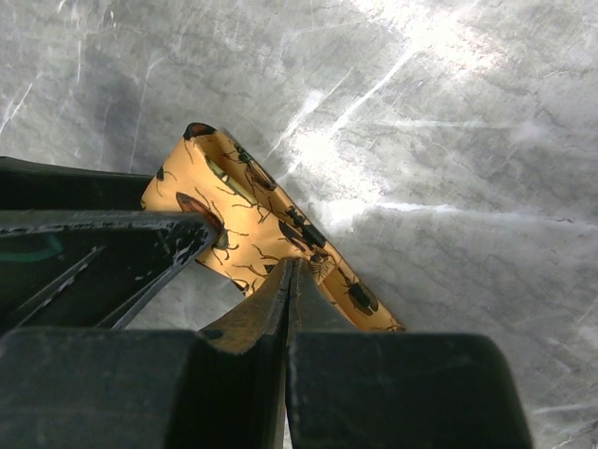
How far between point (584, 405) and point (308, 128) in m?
0.14

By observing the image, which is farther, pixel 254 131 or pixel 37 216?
pixel 254 131

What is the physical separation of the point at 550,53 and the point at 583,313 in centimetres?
8.1

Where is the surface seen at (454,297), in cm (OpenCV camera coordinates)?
(5.4, 2.8, 13.4)

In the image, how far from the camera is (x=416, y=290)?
0.457 ft

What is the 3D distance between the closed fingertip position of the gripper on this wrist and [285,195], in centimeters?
3.0

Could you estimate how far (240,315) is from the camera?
0.09 m

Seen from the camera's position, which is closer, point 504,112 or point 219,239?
point 504,112

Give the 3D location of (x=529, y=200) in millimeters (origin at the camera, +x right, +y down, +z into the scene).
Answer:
(70, -7, 115)

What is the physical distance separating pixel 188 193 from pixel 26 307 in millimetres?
63

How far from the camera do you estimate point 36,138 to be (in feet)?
0.73

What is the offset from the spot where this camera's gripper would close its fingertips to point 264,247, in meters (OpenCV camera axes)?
(-0.011, -0.009, -0.006)

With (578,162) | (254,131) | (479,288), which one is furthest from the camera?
(254,131)

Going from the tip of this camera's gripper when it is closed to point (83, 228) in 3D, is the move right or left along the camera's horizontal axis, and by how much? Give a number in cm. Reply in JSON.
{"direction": "left", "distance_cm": 6.5}

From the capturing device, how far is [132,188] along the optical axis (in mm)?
159

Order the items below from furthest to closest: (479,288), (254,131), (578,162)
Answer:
(254,131), (479,288), (578,162)

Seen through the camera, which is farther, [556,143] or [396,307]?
[396,307]

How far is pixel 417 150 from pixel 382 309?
62 mm

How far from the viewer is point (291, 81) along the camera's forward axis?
0.14m

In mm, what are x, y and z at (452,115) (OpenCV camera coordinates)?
(47, -34, 118)

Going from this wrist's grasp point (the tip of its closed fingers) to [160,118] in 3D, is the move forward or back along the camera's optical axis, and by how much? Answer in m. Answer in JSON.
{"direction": "forward", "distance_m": 0.024}

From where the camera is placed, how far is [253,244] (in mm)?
143

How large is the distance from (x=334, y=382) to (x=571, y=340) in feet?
0.41

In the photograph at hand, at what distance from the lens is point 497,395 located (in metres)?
0.03

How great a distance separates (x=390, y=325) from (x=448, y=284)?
2.8 cm

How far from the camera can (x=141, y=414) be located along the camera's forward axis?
29 millimetres

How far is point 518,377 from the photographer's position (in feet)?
0.43
